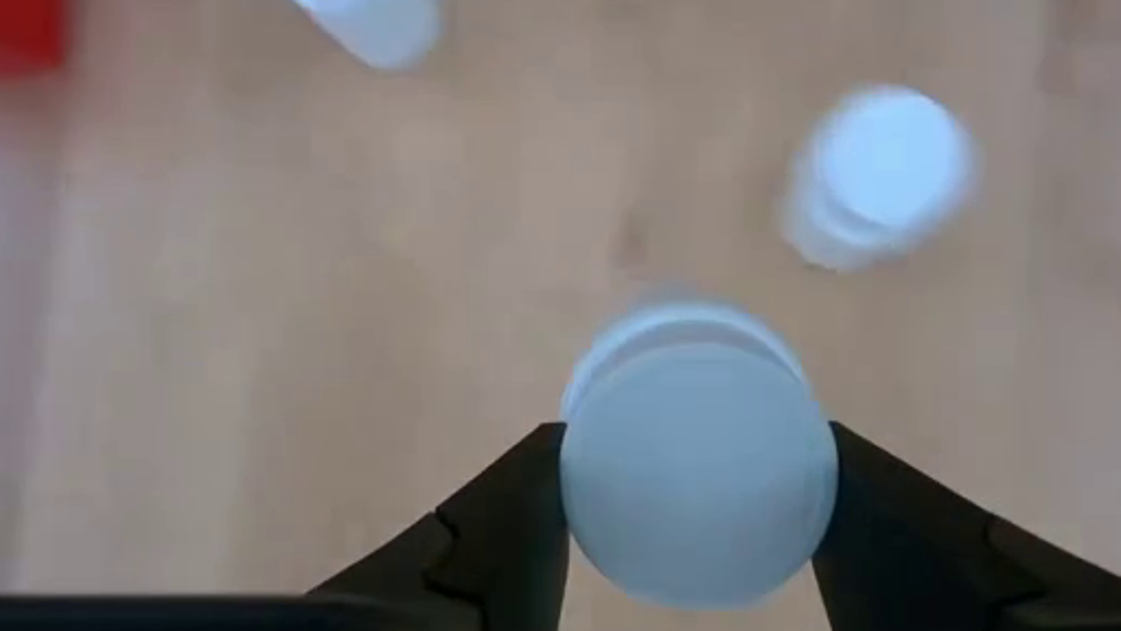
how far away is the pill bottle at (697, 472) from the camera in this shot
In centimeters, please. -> I'd estimate 9.0 cm.
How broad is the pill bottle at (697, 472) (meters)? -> Around 0.034 m, I'd say.
